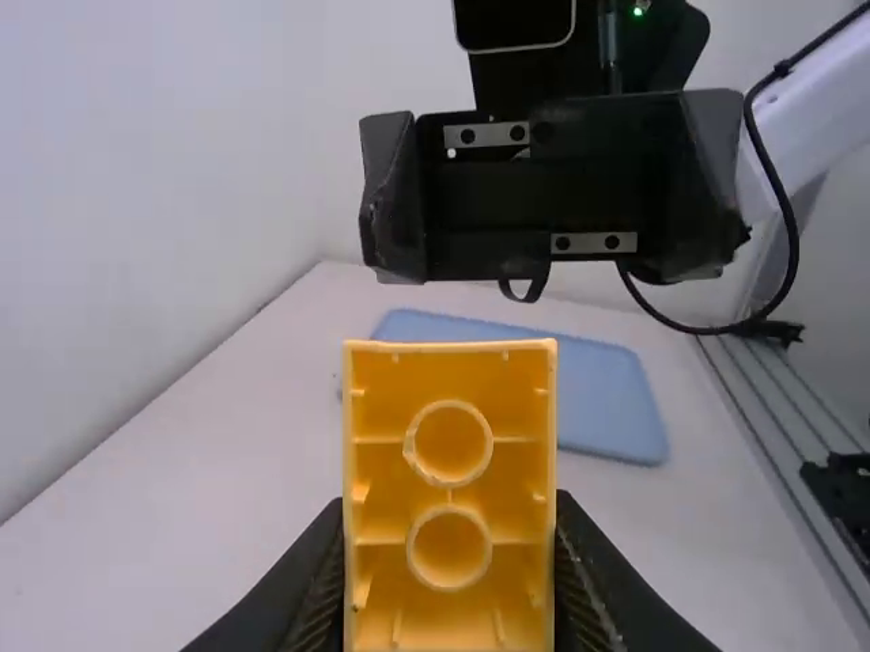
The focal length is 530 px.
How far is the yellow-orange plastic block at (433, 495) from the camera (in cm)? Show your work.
Real size ≈ 3.2 cm
Edge pixels: (343, 495), (555, 495)
Apparent size = 555 - 343 = 212 px
Distance from the camera = focal length · real size / apparent size = 530 · 3.2 / 212 = 8.0 cm
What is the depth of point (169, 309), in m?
0.601
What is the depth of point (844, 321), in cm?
86.9
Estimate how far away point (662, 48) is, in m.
0.249
